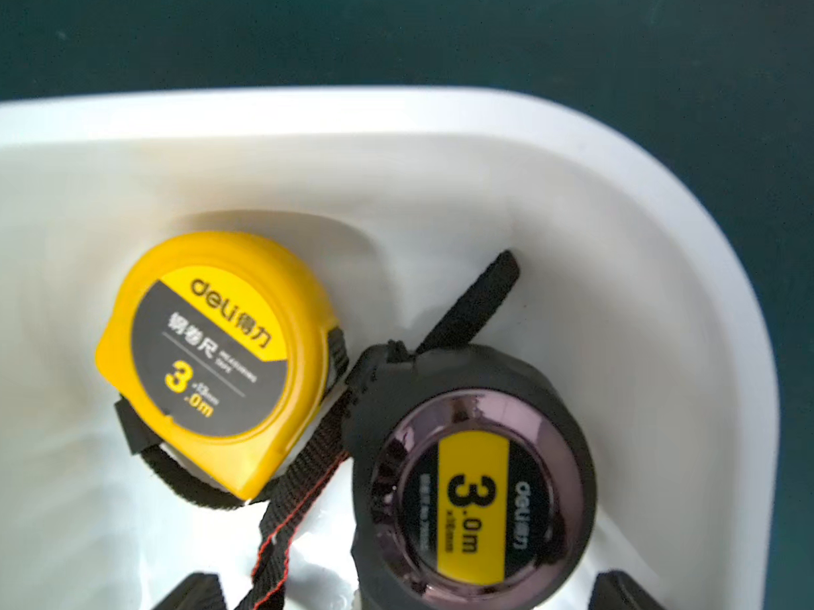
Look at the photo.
- For my lab report, what is the width of the black round label at (x=473, y=499)?
- about 3.2 cm
- The yellow label at (x=469, y=452) — how long is it?
- about 3.2 cm
- Tell me the width of the yellow label at (x=469, y=452) in the real world.
- about 1.4 cm
